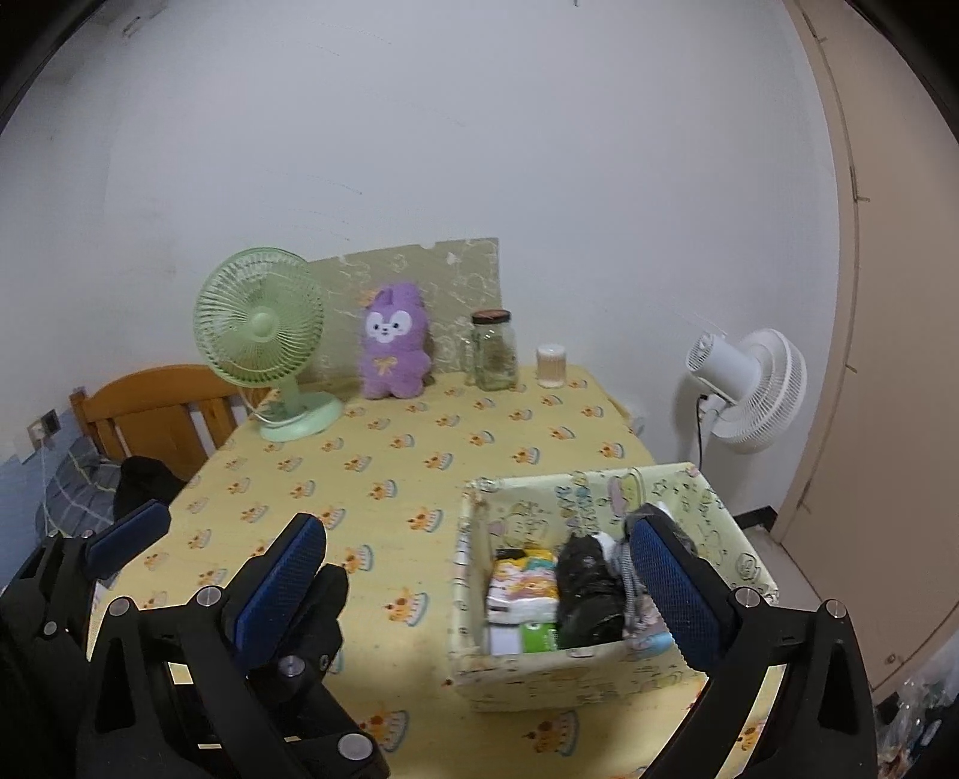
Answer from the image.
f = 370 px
Q1. 0.3 meters wide hole, the purple plush at (x=393, y=342) pass or not
a: No
b: Yes
A1. b

Q2. Estimate how far the fabric bin at (x=606, y=669) lies from the purple plush at (x=393, y=342) in the physical scene.
a: 0.333 meters
b: 0.612 meters
A2. b

